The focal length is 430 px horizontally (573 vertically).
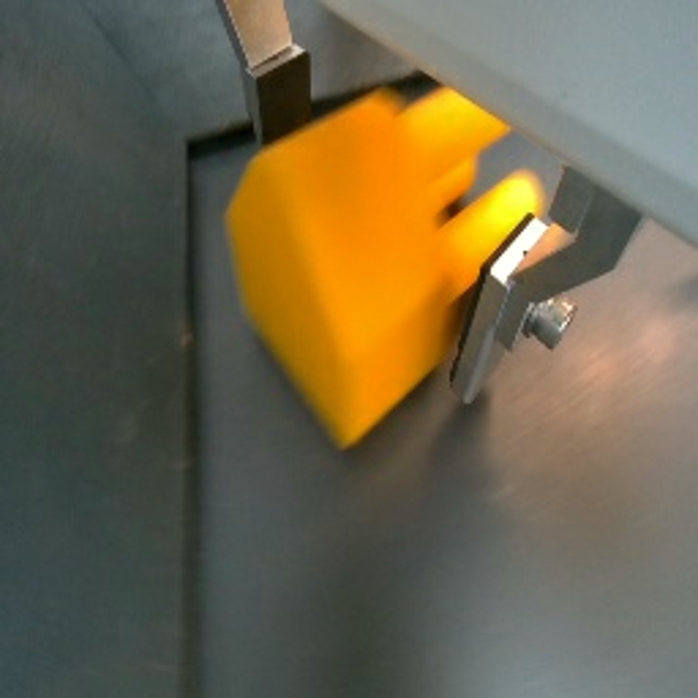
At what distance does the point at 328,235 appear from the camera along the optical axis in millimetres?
109

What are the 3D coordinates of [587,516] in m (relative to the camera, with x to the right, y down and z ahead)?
(0.068, 0.034, 0.117)

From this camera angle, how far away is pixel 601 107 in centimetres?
7.0

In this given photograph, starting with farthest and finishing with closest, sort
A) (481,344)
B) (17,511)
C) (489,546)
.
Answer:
(481,344) > (489,546) > (17,511)

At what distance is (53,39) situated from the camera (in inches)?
7.00

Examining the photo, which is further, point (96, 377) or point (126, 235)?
point (126, 235)

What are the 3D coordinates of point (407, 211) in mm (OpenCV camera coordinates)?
(19, -29, 119)

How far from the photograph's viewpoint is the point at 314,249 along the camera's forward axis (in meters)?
0.11

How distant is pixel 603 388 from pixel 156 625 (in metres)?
0.14

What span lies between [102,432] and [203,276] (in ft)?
0.25

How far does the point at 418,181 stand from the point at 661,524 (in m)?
0.10

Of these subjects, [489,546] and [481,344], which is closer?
[489,546]

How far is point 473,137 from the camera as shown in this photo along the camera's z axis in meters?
0.14

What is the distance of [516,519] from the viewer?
119 mm

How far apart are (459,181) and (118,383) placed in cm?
13.5

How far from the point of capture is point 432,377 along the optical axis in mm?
145

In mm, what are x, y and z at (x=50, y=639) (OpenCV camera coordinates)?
(-59, 44, 86)

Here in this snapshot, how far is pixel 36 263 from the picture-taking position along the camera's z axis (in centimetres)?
12.3

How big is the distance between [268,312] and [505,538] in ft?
0.28

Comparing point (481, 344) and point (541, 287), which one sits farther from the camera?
point (481, 344)

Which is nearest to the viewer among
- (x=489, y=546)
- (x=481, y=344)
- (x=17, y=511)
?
(x=17, y=511)

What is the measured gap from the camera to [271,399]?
0.15m

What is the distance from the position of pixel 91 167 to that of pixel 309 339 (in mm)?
105
